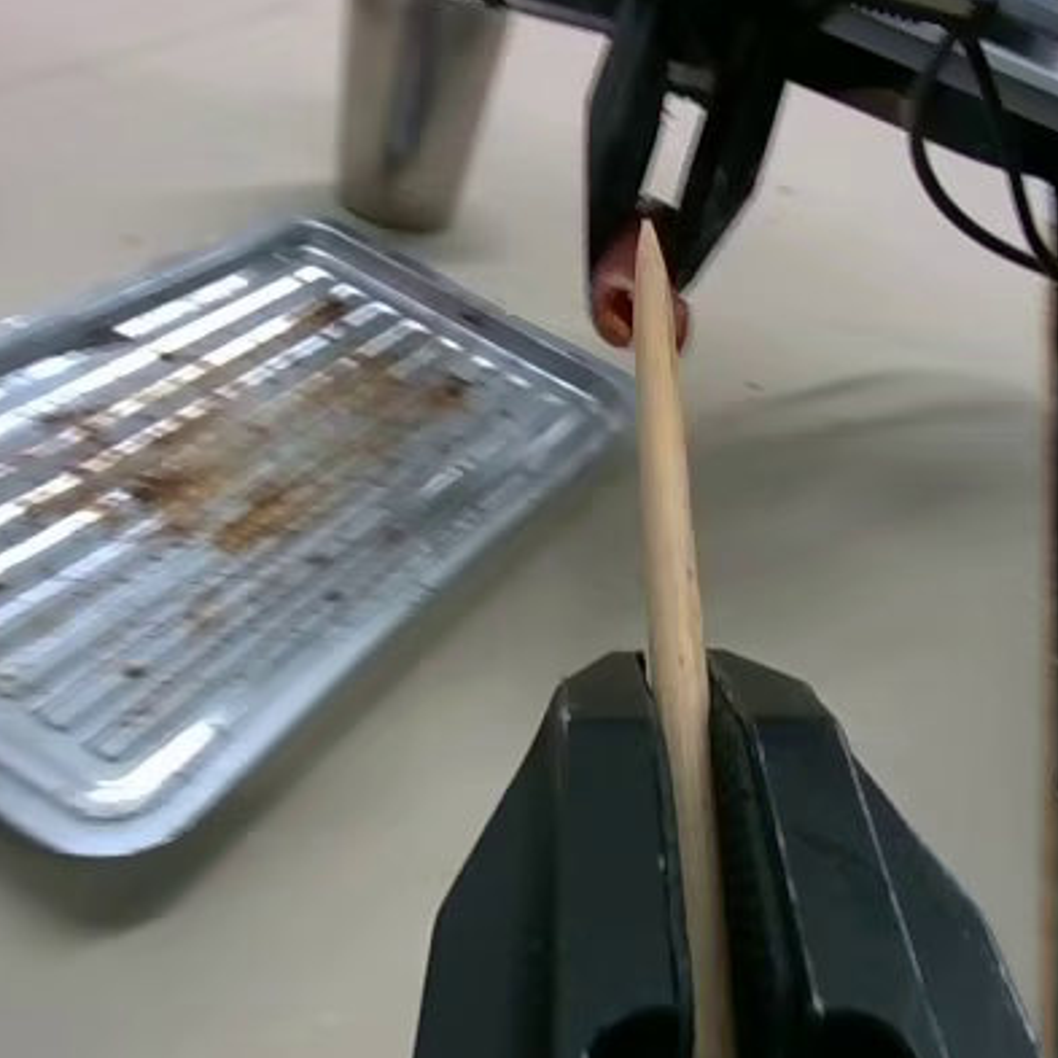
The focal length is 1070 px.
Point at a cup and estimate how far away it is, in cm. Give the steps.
Pixel: (410, 92)
Edge pixels: (339, 96), (487, 105)
Size in pixels = sqrt((487 - 339)^2 + (105 - 96)^2) = 148 px
Physical size: about 5.2 cm
Distance = focal length * physical size / size in pixels = 1070 * 5.2 / 148 = 37.6 cm
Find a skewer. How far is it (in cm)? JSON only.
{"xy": [663, 483], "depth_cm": 10.6}
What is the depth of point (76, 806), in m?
0.186
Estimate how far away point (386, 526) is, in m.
0.266
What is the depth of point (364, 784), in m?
0.218
